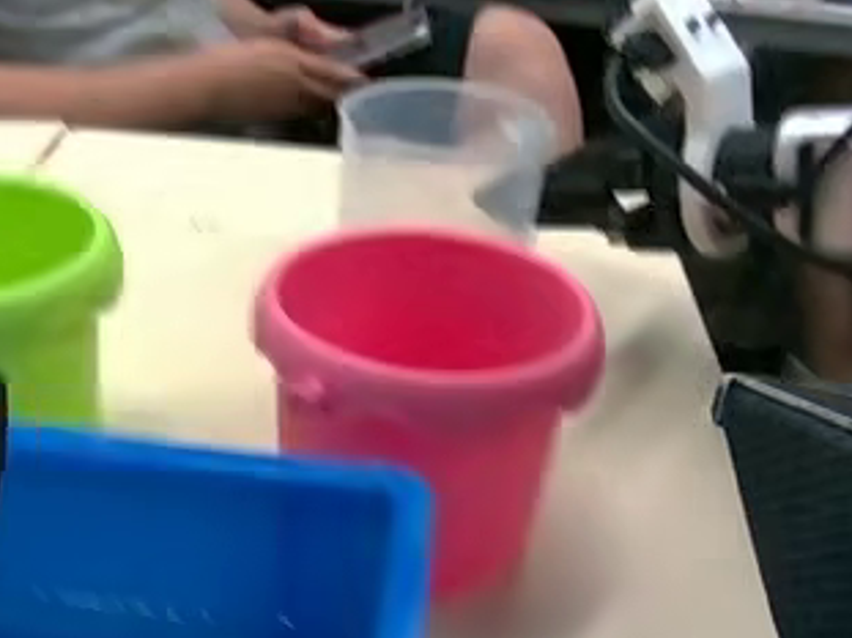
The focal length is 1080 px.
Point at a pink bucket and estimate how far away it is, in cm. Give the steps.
Location: (382, 381)
Edges: (256, 327), (551, 453)
Span in the image = √((551 − 256)² + (453 − 327)²) = 321 px
Actual span ≈ 10.2 cm
Depth = focal length × actual span / span in the image = 1080 × 10.2 / 321 = 34.3 cm
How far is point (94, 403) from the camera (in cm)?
39.6
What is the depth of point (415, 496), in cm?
29.0
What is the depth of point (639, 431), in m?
0.462
